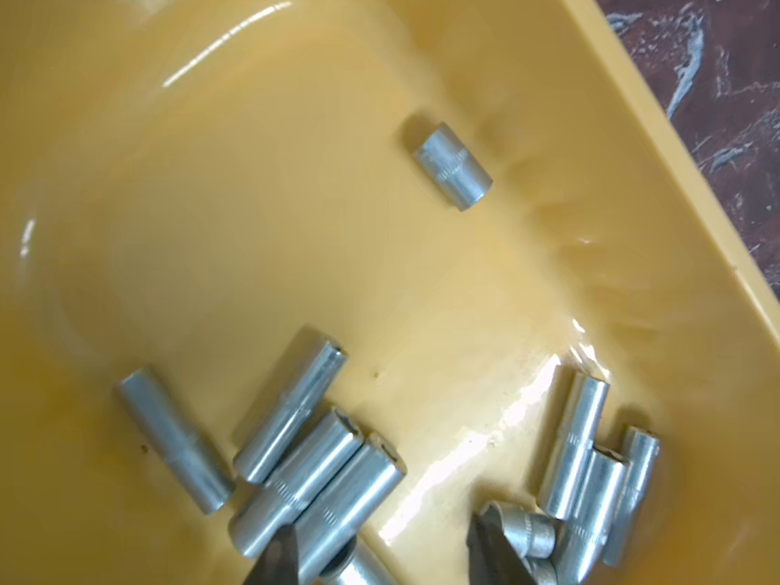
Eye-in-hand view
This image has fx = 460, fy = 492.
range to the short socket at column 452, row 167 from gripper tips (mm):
98
